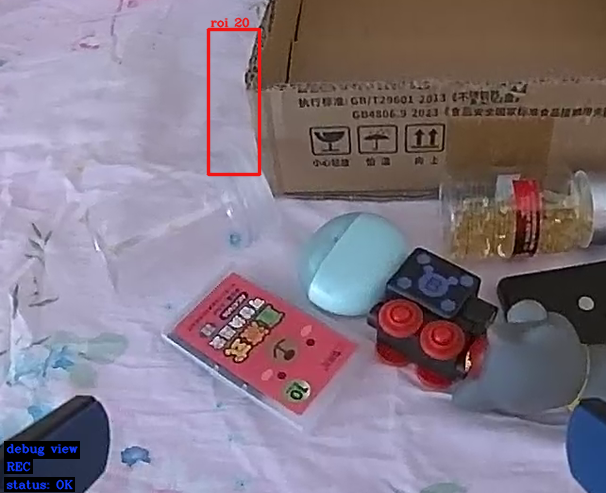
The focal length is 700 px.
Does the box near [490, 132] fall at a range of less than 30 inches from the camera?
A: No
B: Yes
B: Yes
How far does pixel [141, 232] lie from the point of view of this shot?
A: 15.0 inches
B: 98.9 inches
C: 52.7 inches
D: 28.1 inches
A: 15.0 inches
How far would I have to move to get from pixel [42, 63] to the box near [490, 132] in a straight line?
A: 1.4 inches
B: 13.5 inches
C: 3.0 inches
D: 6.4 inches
B: 13.5 inches
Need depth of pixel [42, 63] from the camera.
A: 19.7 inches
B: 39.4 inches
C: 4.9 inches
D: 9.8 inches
A: 19.7 inches
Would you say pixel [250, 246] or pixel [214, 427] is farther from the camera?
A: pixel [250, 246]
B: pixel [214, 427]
A: pixel [250, 246]
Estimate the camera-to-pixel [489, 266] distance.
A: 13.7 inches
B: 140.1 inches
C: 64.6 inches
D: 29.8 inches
A: 13.7 inches
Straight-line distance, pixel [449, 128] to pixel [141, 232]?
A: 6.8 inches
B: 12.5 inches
A: 6.8 inches
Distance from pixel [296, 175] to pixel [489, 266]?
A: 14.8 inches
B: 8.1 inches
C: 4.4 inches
C: 4.4 inches
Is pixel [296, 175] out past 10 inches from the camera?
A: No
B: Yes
B: Yes
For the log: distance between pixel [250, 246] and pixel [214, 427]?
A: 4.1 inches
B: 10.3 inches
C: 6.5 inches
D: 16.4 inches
A: 4.1 inches
